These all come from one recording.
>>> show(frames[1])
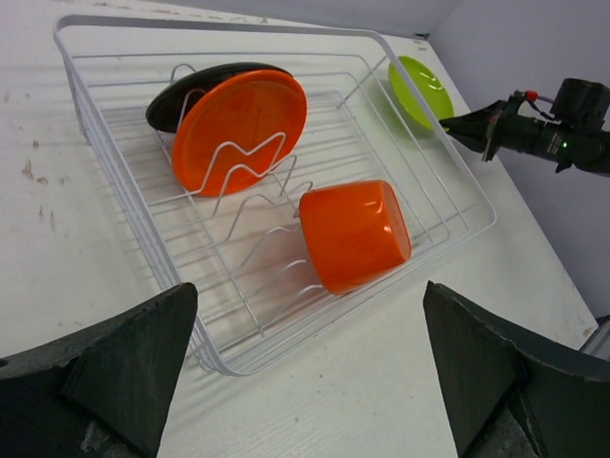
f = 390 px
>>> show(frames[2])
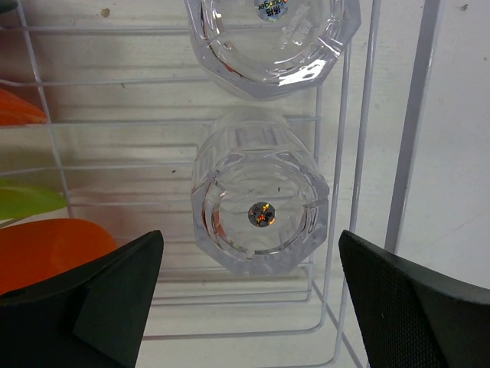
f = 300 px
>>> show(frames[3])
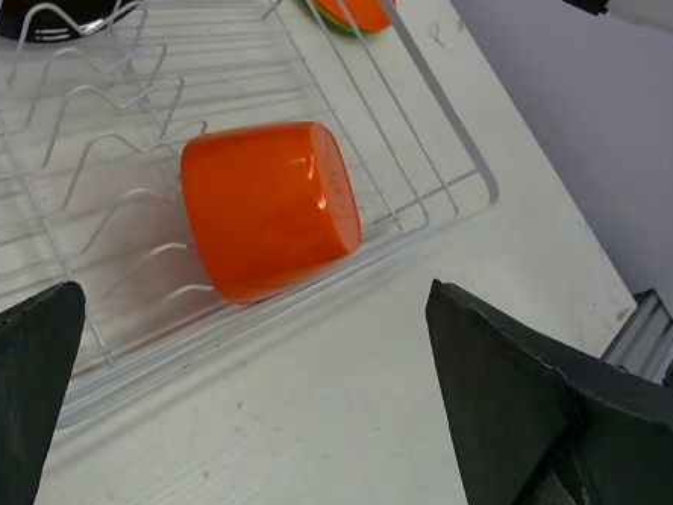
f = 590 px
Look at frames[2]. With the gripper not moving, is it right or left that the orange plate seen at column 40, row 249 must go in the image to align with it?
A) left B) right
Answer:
B
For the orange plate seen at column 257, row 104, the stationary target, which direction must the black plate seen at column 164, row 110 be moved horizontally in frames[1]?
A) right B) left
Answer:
A
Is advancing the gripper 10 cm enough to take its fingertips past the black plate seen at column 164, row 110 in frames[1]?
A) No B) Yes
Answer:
A
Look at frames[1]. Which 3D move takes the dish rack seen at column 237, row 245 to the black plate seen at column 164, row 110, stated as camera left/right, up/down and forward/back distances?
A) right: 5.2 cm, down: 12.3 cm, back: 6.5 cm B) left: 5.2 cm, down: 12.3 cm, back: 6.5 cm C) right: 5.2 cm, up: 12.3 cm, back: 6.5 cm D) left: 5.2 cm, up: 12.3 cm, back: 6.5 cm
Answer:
D
